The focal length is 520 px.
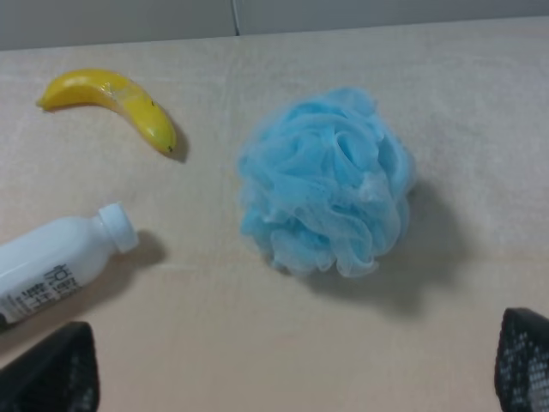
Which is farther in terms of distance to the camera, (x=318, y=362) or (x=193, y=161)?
(x=193, y=161)

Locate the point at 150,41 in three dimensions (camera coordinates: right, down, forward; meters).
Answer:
(-0.134, -0.185, 0.573)

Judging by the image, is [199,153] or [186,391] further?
[199,153]

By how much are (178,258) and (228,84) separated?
20.6 centimetres

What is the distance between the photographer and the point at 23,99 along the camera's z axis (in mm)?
533

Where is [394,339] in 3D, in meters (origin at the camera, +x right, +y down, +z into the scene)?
(0.082, 0.087, 0.350)

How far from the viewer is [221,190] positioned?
439 millimetres

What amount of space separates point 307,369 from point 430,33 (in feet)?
1.275

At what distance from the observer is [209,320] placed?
0.368 metres

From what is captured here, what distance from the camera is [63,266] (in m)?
0.361

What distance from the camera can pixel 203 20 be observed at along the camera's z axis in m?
0.550

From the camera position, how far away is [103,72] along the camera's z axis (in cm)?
50.6

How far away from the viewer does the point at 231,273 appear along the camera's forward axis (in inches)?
15.35

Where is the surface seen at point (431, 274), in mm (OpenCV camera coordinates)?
(116, 47, 379)

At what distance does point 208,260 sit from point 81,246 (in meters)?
0.092

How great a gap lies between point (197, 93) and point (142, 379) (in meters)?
0.285

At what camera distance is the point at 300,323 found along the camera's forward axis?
0.361 meters

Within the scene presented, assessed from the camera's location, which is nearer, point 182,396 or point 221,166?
point 182,396

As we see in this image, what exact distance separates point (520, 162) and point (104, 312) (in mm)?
355

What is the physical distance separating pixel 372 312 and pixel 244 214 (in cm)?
12.2

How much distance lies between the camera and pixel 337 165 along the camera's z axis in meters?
0.343
